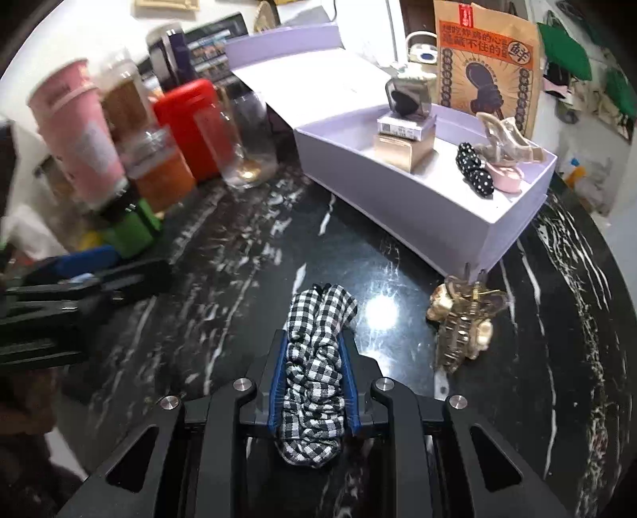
* **pixel (323, 122) distance from pixel (510, 384) (inches):** 11.7
* **distance pixel (468, 148) to pixel (477, 176) (inches):** 2.4
* **pixel (194, 230) depth (from camera) (inches):** 9.8
* **Euclidean distance pixel (509, 279) to pixel (194, 230) (inches):** 11.9
* **camera range to pixel (468, 148) (inches):** 8.6
* **estimated depth of pixel (477, 176) (inches):** 7.5
* **camera range to pixel (510, 384) (inches):** 3.8
* **camera depth of pixel (509, 279) (inches):** 5.5
